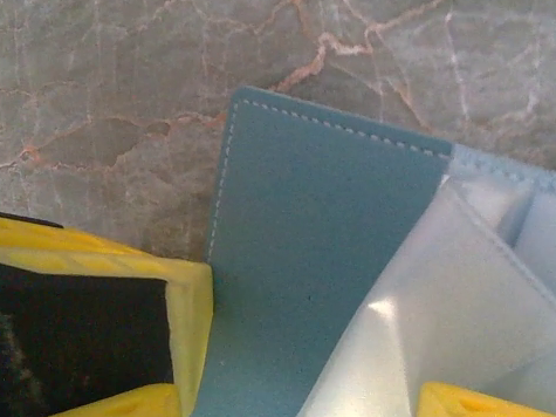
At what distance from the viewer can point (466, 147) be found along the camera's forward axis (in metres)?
0.097

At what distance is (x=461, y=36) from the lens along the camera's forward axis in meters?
0.098

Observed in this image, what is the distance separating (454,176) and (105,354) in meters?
0.077

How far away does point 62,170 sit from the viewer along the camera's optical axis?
0.553 ft

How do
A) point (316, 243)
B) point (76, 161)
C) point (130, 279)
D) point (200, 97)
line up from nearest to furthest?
point (130, 279) < point (316, 243) < point (200, 97) < point (76, 161)

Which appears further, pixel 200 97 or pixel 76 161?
pixel 76 161

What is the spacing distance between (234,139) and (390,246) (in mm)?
52

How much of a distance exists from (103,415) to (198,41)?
101 millimetres

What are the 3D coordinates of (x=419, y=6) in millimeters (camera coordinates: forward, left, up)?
(102, -31, 45)

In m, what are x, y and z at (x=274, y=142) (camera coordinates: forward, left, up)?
(0.118, 0.001, 0.017)

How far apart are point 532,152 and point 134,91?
0.379 ft

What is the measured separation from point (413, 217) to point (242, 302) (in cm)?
5.3

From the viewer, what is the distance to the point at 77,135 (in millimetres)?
163

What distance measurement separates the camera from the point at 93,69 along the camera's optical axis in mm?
158

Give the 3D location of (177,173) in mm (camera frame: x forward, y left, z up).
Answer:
(140, 30, 10)

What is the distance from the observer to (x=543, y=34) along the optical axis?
90 mm

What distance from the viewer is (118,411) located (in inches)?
3.04

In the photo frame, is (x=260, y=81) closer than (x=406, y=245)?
No

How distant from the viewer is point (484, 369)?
0.297 ft

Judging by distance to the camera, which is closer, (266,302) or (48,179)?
(266,302)

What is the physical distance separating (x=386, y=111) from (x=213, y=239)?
0.059 metres

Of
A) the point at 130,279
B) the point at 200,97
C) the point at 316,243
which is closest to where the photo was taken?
the point at 130,279

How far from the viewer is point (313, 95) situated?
0.116 meters
